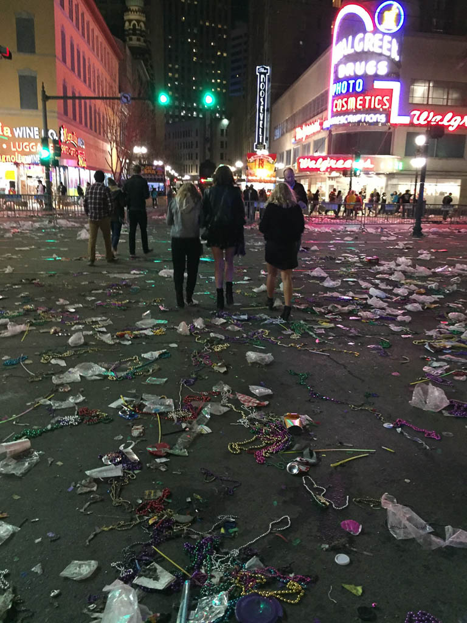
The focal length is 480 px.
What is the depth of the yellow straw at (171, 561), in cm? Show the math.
Edges: (151, 546), (190, 577)
Real size ≈ 24.1 cm
Apparent size = √((190 − 151)² + (577 − 546)²) = 50 px
Depth = focal length × real size ÷ apparent size = 480 × 24.1 ÷ 50 = 231.4 cm
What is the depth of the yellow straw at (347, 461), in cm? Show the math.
Edges: (330, 466), (368, 453)
Real size ≈ 27.2 cm
Apparent size = √((368 − 330)² + (466 − 453)²) = 40 px
Depth = focal length × real size ÷ apparent size = 480 × 27.2 ÷ 40 = 326.4 cm
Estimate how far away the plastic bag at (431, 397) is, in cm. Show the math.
Edges: (409, 402), (449, 402)
Real size ≈ 33.9 cm
Apparent size = 449 − 409 = 40 px
Depth = focal length × real size ÷ apparent size = 480 × 33.9 ÷ 40 = 406.8 cm
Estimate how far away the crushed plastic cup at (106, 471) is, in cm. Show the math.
Edges: (86, 474), (122, 468)
Real size ≈ 23.2 cm
Apparent size = √((122 − 86)² + (474 − 468)²) = 36 px
Depth = focal length × real size ÷ apparent size = 480 × 23.2 ÷ 36 = 309.3 cm
